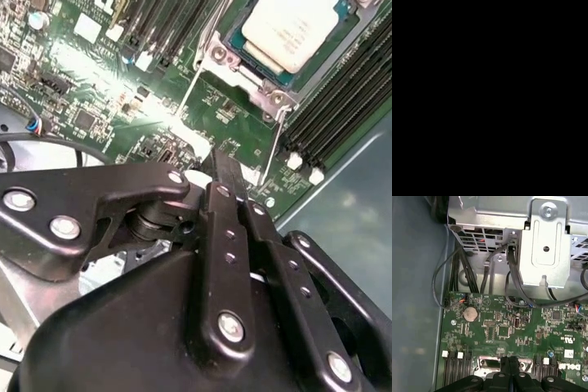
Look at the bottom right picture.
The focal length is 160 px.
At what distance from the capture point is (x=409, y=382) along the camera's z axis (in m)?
0.161

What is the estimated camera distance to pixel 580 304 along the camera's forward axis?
0.228 m

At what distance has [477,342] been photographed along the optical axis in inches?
9.11

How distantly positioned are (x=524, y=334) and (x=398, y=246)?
0.182m

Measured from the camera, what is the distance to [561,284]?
149 mm

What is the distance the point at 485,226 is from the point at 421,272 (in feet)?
0.255

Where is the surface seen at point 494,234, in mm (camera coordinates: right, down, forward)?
(5, -65, 177)

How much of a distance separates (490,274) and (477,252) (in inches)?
1.54

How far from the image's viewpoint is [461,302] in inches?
9.19

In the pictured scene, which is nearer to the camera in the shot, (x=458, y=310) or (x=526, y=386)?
(x=526, y=386)

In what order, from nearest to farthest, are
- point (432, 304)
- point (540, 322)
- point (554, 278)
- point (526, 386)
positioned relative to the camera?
point (526, 386) < point (554, 278) < point (432, 304) < point (540, 322)

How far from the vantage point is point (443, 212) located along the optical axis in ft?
0.559

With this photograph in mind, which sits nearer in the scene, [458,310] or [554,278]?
[554,278]

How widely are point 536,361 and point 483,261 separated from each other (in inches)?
6.45

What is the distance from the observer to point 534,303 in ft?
0.655

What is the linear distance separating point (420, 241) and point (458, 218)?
0.042 meters

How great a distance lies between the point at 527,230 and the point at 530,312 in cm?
11.8

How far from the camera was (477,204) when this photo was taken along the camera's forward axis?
15.6 centimetres

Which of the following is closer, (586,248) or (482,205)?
(482,205)

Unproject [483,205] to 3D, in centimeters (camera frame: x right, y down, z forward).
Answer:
(-0.7, -8.5, 15.6)

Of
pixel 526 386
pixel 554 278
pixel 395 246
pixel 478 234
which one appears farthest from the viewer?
pixel 478 234

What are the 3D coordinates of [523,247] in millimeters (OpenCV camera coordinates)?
(32, -44, 153)

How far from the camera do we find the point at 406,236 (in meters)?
0.136
